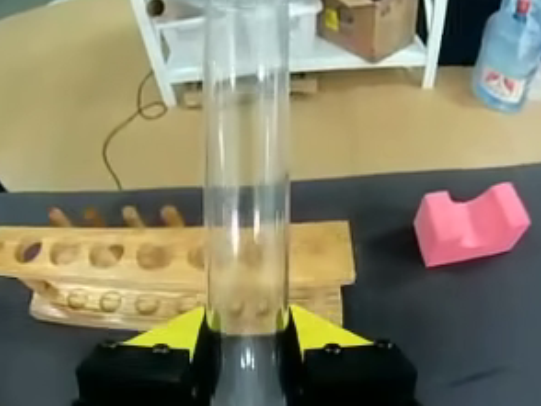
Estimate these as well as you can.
### Locate any block with one point.
(470, 223)

### Which is farther away in this picture, the rack at (159, 265) or the spot at (433, 4)?
The spot at (433, 4).

### How far does the camera sit from the spot at (37, 182)?
About 145.3 cm.

